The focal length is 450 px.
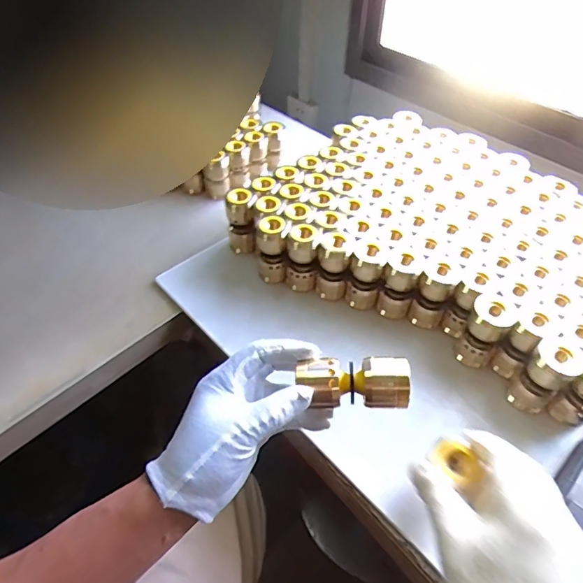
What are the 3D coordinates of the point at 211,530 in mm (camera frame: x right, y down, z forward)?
(-94, 279, 524)

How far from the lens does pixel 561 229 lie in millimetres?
562

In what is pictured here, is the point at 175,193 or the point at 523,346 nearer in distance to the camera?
the point at 523,346

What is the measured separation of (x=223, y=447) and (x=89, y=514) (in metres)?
0.111

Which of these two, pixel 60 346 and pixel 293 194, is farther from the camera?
pixel 293 194

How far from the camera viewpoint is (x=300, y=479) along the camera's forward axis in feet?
3.513

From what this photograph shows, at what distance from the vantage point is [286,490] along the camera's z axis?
106.0cm

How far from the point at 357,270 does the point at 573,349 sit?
23.8 cm

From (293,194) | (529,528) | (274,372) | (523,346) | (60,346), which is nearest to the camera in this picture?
(529,528)

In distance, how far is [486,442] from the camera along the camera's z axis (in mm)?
353

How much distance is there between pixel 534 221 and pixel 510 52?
53.5 cm

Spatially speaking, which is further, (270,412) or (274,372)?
(274,372)

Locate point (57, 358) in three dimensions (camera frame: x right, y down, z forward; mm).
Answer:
(-278, 80, 533)

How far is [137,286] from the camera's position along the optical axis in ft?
2.000

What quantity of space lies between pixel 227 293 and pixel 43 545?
0.351 meters

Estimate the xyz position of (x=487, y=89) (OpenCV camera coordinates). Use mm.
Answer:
(400, -413, 913)

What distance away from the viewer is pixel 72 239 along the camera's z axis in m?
0.656

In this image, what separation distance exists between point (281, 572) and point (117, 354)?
787 mm

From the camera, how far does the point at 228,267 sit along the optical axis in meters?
0.633

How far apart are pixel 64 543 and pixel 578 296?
0.535 m

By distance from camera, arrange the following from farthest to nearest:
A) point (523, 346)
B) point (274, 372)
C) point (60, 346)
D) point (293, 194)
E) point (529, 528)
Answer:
point (293, 194)
point (60, 346)
point (523, 346)
point (274, 372)
point (529, 528)

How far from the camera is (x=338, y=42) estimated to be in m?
0.904

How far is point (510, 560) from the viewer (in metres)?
0.281
